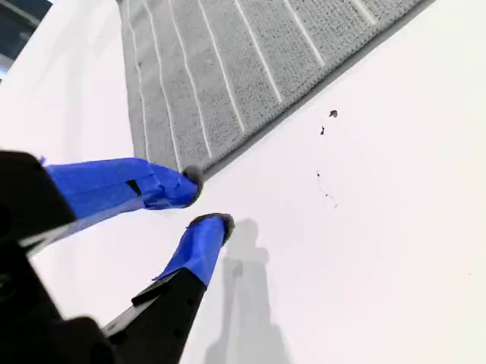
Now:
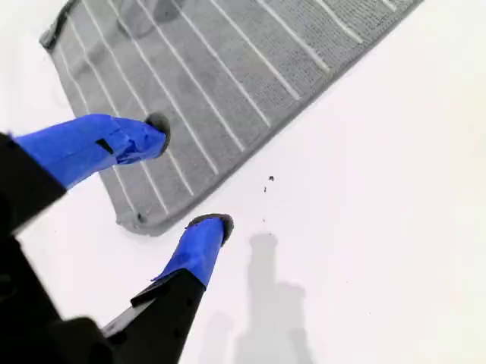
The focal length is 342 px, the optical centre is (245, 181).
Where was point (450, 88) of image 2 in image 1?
out of view
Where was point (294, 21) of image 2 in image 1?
out of view
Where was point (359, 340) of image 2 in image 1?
out of view
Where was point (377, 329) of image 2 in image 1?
out of view
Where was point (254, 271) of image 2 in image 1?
[299, 265]
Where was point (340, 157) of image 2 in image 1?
[444, 76]
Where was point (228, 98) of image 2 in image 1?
[272, 35]
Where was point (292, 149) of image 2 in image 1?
[362, 80]
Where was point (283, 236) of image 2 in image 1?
[346, 209]
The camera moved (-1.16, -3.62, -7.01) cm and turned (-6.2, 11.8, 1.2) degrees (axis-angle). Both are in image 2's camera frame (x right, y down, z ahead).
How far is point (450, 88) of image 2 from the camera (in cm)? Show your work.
Same point in image 1: out of view, so can't triangulate
Depth by eye ~ 17.5 cm
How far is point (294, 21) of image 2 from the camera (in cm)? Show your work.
Same point in image 1: out of view, so can't triangulate
Depth by eye ~ 22.1 cm
